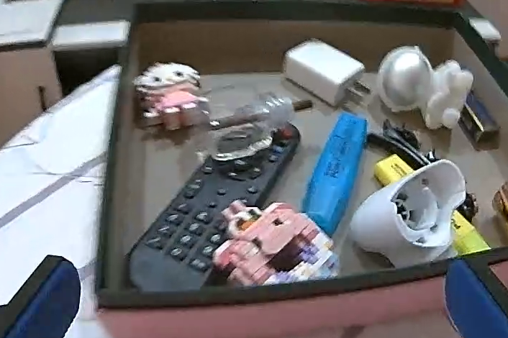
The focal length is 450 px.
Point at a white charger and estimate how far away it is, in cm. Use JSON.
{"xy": [327, 72], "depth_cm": 32.4}
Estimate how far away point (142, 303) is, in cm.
16.5
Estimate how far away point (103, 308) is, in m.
0.165
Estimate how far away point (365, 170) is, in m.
0.289
